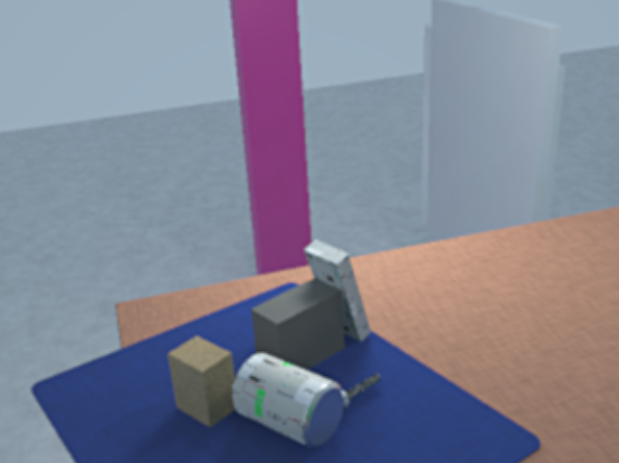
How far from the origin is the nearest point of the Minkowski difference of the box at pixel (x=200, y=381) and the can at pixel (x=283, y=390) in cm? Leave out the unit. 1.5
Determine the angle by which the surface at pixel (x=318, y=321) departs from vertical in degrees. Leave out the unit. 0
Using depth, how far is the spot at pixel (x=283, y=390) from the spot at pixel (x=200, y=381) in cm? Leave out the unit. 9.8
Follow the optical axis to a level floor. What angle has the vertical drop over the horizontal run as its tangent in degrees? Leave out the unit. 25
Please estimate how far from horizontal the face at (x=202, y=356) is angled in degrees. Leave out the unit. 1
